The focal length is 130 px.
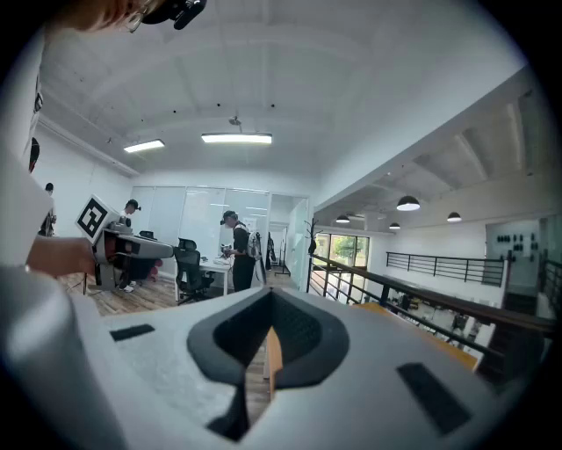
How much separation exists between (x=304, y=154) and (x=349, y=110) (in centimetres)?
162.0

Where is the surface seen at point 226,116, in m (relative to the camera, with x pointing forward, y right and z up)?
(2.170, -1.008, 2.185)

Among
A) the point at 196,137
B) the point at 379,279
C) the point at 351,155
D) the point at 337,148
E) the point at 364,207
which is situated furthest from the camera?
the point at 364,207

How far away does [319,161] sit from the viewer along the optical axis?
3195mm

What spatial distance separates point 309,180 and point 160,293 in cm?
421.3

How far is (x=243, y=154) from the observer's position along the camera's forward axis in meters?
3.133

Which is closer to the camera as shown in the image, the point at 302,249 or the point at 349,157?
the point at 349,157

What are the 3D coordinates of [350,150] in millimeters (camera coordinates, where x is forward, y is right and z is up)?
(1787, 1191, 1162)

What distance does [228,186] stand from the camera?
305.9 centimetres

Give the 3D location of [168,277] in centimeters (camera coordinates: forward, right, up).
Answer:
(268.1, -272.1, -135.2)

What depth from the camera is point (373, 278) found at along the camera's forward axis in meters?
1.221

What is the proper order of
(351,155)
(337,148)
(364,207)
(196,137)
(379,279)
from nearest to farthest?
(379,279) → (351,155) → (337,148) → (196,137) → (364,207)

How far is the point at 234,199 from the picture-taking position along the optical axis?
3101mm

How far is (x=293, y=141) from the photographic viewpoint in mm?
2845

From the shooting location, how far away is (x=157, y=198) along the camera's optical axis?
2.833 meters

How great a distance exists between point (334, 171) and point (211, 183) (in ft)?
9.219

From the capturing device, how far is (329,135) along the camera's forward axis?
8.160 ft

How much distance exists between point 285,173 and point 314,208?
1.147 meters

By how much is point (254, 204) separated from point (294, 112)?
2147mm

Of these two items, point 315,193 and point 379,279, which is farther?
point 315,193

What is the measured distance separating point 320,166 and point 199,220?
3.258m

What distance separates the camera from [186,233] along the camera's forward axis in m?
2.890

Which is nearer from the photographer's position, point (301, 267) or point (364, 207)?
point (301, 267)
